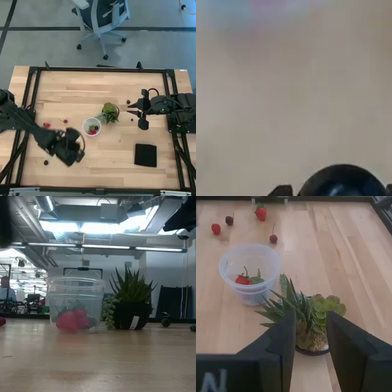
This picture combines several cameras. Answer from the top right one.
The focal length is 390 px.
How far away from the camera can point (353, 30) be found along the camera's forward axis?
23.8 cm

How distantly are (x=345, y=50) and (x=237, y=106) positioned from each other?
72 mm

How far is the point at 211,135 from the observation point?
0.699 feet

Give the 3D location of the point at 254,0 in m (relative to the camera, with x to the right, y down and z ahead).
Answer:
(-0.022, -0.055, 0.229)

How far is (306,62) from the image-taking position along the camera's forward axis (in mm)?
230

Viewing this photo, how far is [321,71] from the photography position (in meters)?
0.231

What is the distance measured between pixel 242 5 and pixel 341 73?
2.70 inches

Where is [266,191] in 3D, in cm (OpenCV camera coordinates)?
(-1.5, 5.2, 21.5)

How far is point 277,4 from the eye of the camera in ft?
0.758

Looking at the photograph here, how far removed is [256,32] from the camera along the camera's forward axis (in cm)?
22.6

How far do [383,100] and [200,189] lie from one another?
0.117 metres

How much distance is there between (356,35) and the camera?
238 millimetres

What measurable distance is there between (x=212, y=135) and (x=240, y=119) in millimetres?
17

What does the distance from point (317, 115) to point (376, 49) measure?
55 millimetres

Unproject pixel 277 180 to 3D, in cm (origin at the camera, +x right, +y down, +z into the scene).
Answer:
(-0.9, 4.7, 21.7)

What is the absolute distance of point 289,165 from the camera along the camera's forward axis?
21.9 cm

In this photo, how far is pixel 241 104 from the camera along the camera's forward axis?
21.9cm

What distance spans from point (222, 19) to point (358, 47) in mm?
81
